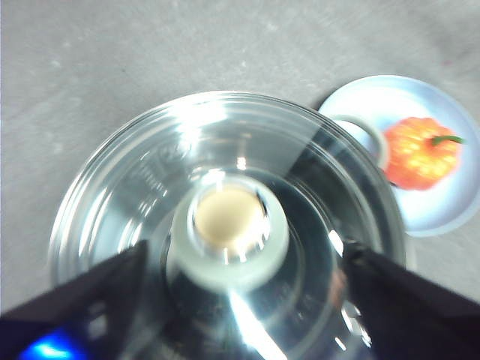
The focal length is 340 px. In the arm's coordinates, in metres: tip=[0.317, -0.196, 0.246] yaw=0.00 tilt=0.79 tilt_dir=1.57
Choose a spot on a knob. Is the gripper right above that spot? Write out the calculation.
Knob: pixel (227, 235)
Spot straight below the gripper: (245, 276)
Gap right in the image: about -0.009 m
Gap up in the image: about 0.018 m
Image right, in the arm's axes = (cos(yaw), sin(yaw)) = (cos(0.00), sin(0.00)) = (1.000, 0.000)
Image up, in the arm's axes = (-sin(yaw), cos(yaw)) = (0.000, 1.000)
Move = gap right * image right + gap up * image up = -0.009 * (1.000, 0.000) + 0.018 * (0.000, 1.000) = (-0.009, 0.018) m
New position = tip + move = (0.317, -0.196) + (-0.009, 0.018) = (0.308, -0.178) m
Distance to move = sqrt((-0.009)^2 + 0.018^2) = 0.02012 m
Lined up (within 0.02 m)? 0.02012 >= 0.02, so no
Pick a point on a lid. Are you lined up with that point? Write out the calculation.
Lid: pixel (136, 195)
Spot straight below the gripper: (245, 276)
Gap right in the image: about -0.093 m
Gap up in the image: about 0.079 m
Image right, in the arm's axes = (cos(yaw), sin(yaw)) = (cos(0.00), sin(0.00)) = (1.000, 0.000)
Image up, in the arm's axes = (-sin(yaw), cos(yaw)) = (0.000, 1.000)
Move = gap right * image right + gap up * image up = -0.093 * (1.000, 0.000) + 0.079 * (0.000, 1.000) = (-0.093, 0.079) m
New position = tip + move = (0.317, -0.196) + (-0.093, 0.079) = (0.224, -0.117) m
Distance to move = sqrt((-0.093)^2 + 0.079^2) = 0.122 m
Lined up (within 0.02 m)? 0.122 >= 0.02, so no
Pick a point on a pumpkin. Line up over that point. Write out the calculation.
Pumpkin: pixel (422, 153)
Spot straight below the gripper: (245, 276)
Gap right in the image: about 0.181 m
Gap up in the image: about 0.138 m
Image right, in the arm's axes = (cos(yaw), sin(yaw)) = (cos(0.00), sin(0.00)) = (1.000, 0.000)
Image up, in the arm's axes = (-sin(yaw), cos(yaw)) = (0.000, 1.000)
Move = gap right * image right + gap up * image up = 0.181 * (1.000, 0.000) + 0.138 * (0.000, 1.000) = (0.181, 0.138) m
New position = tip + move = (0.317, -0.196) + (0.181, 0.138) = (0.498, -0.058) m
Distance to move = sqrt(0.181^2 + 0.138^2) = 0.228 m
Lined up before moving (within 0.02 m)? 0.228 >= 0.02, so no
